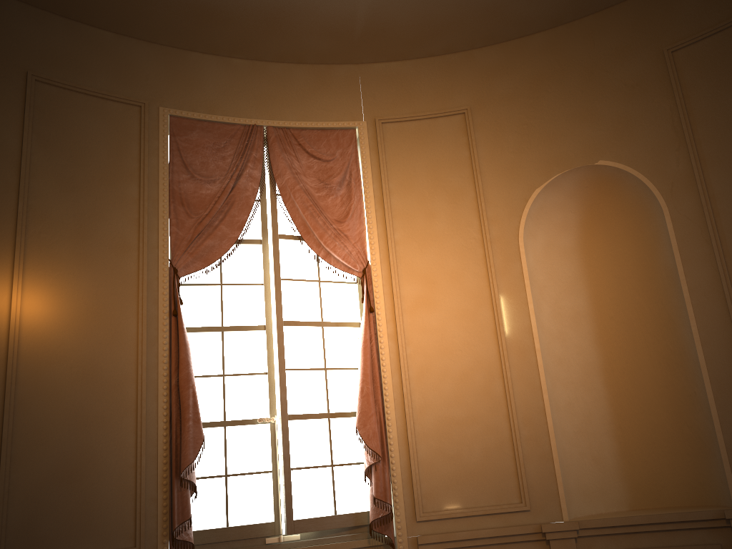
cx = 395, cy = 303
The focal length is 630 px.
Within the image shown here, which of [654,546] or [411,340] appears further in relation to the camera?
[411,340]

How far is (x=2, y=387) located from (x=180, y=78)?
7.64 ft

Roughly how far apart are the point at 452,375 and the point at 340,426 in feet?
2.66

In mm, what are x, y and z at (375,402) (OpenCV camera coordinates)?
(-125, 625, 4028)

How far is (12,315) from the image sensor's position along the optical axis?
3.37 metres

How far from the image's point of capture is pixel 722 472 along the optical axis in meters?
3.67

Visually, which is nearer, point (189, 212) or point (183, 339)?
point (183, 339)

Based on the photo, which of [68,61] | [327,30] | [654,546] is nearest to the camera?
[654,546]

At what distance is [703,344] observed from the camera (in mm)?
3754

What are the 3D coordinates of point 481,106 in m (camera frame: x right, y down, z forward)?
(0.63, -1.44, 4.62)

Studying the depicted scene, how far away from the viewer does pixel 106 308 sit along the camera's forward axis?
12.1ft

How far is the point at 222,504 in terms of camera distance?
3.89 metres

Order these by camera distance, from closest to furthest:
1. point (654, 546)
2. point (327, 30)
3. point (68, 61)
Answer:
point (654, 546) → point (68, 61) → point (327, 30)

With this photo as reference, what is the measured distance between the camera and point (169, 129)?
4.23m

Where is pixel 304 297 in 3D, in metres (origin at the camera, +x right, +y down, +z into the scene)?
(-0.62, -0.05, 4.34)

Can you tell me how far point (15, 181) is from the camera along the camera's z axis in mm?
3583

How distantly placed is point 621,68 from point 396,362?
2521mm

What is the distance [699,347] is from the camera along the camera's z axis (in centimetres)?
376

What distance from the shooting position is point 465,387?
13.5 feet

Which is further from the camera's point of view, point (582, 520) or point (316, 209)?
point (316, 209)

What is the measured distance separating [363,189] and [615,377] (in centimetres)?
222

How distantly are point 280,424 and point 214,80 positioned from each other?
244 cm

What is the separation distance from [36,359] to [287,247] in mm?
1682
